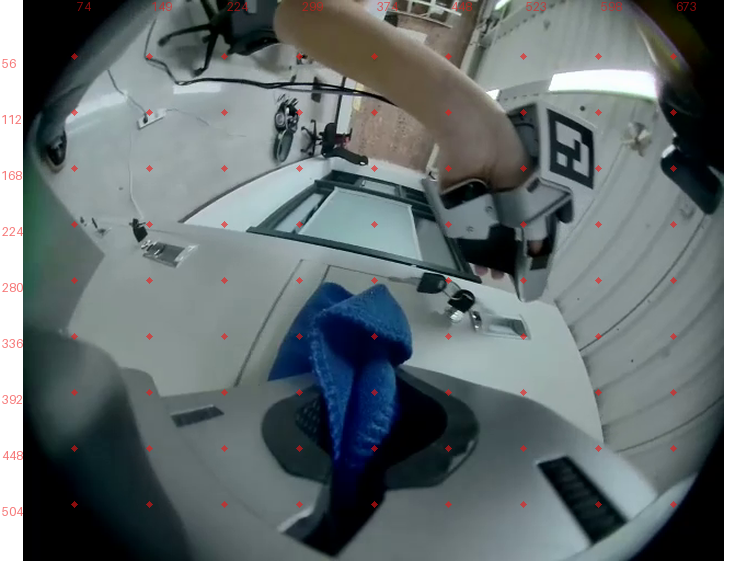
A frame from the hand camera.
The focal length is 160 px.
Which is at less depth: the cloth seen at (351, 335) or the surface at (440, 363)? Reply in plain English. That's the cloth seen at (351, 335).
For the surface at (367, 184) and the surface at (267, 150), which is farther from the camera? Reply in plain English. The farther one is the surface at (367, 184).
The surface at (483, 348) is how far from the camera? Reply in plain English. 14.8 cm, roughly.
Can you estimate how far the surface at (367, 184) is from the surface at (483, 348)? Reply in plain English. Straight line: 348.0 cm.
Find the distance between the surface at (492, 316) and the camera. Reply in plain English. The depth is 18.3 cm.
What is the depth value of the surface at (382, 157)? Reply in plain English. About 372.4 cm.
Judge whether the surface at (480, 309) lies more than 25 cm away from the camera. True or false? False.
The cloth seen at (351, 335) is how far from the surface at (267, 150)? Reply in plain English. Roughly 257.6 cm in a straight line.
